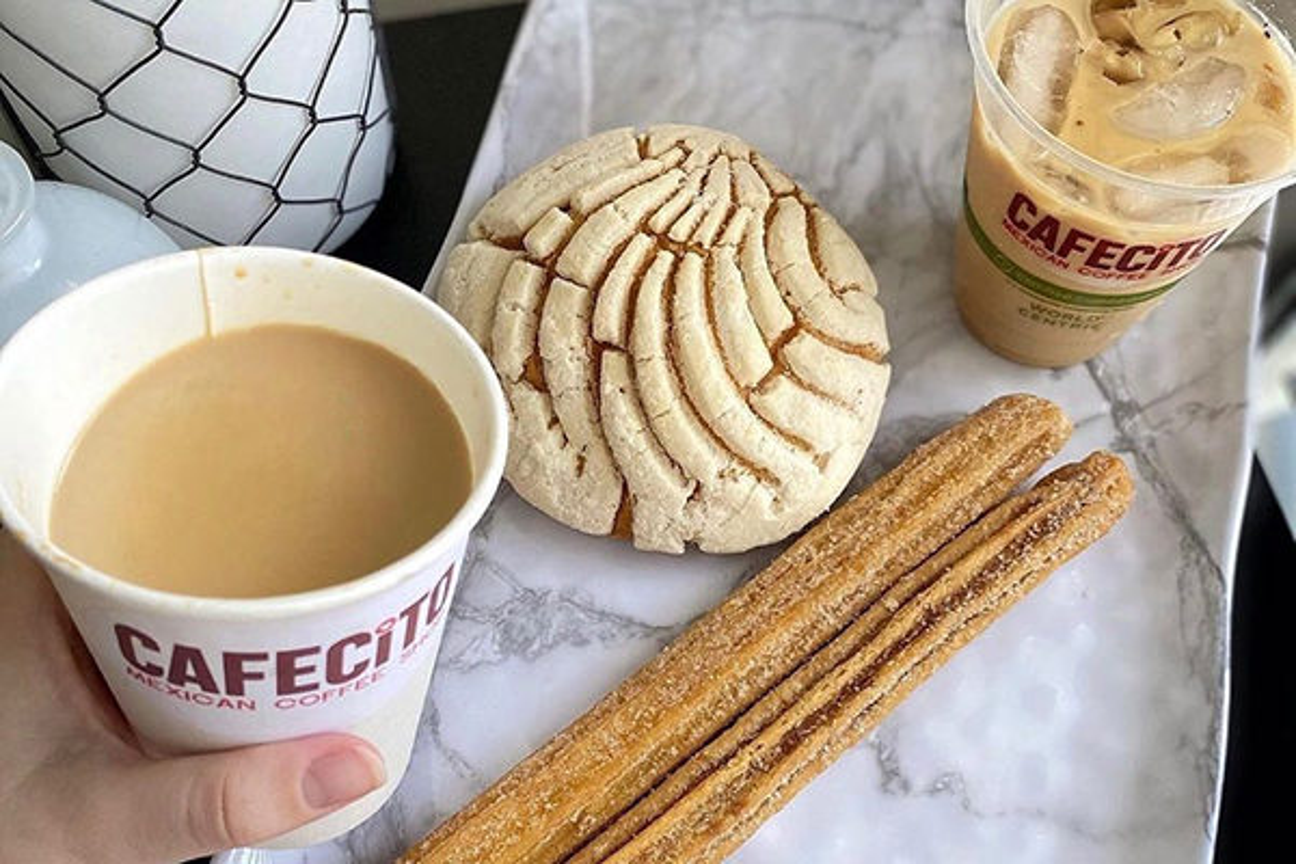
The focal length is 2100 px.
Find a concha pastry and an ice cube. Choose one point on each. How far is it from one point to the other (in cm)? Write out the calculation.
Concha pastry: pixel (675, 338), depth ≈ 51.0 cm
Ice cube: pixel (1184, 102), depth ≈ 51.2 cm
Difference in the image plane ≈ 13.7 cm
Depth difference = 51.2 − 51.0 = 0.2 cm
Straight-line distance = √(difference in the image plane² + depth difference²) = √(13.7² + 0.2²) = 13.7 cm
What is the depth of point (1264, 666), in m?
0.546
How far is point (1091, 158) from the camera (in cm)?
50.5
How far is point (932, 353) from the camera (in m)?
0.567
